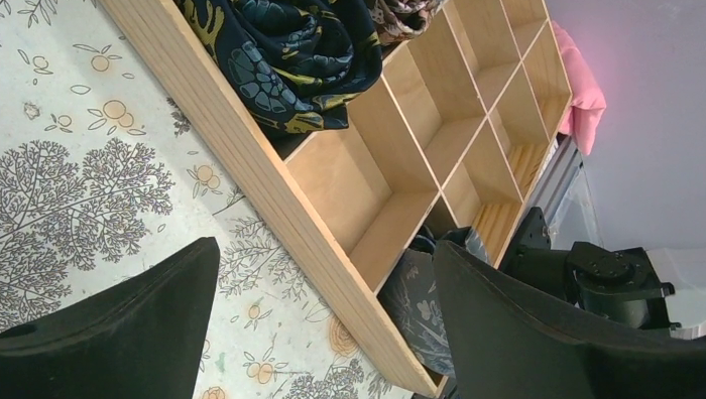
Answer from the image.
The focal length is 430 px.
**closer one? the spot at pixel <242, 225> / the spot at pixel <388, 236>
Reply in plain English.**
Between the spot at pixel <242, 225> and the spot at pixel <388, 236>, the one more in the foreground is the spot at pixel <242, 225>.

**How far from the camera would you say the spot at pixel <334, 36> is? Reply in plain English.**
The distance between the lens and the spot at pixel <334, 36> is 246 mm.

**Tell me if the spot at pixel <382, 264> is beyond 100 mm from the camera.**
Yes.

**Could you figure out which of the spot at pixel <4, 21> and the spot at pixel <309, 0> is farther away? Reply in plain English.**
Measured from the camera, the farther of the spot at pixel <4, 21> and the spot at pixel <309, 0> is the spot at pixel <309, 0>.

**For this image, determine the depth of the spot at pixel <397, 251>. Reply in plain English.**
The distance between the lens and the spot at pixel <397, 251> is 312 mm.

